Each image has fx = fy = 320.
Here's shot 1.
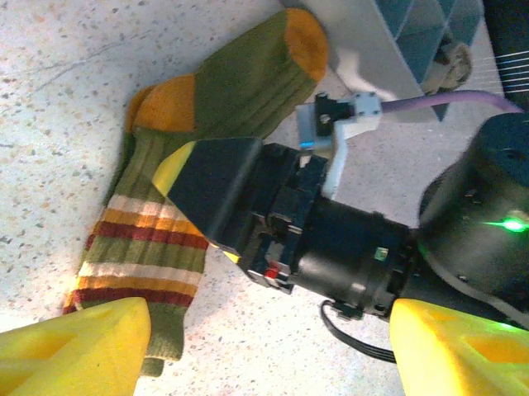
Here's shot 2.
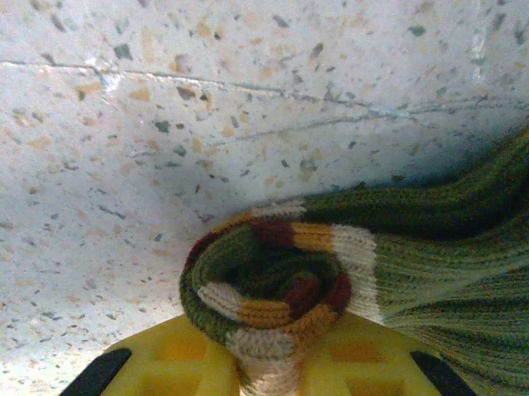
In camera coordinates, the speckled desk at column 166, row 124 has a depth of 6.0 cm.
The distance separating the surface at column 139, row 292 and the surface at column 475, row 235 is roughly 9.1 cm.
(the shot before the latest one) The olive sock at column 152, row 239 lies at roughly 22.2 cm from the camera.
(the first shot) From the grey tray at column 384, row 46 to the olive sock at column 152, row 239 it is 24.4 cm.
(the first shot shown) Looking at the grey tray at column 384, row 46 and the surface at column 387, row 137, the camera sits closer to the grey tray at column 384, row 46.
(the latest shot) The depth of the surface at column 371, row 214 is 7.5 cm.
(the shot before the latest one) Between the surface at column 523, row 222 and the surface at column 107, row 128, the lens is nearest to the surface at column 523, row 222.
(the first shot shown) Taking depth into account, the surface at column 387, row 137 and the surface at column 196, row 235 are 29.6 cm apart.
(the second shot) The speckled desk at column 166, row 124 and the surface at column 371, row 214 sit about 4.9 cm from each other.
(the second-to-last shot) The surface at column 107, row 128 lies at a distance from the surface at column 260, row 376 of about 28.0 cm.
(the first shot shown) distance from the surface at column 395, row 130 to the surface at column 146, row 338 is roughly 41.8 cm
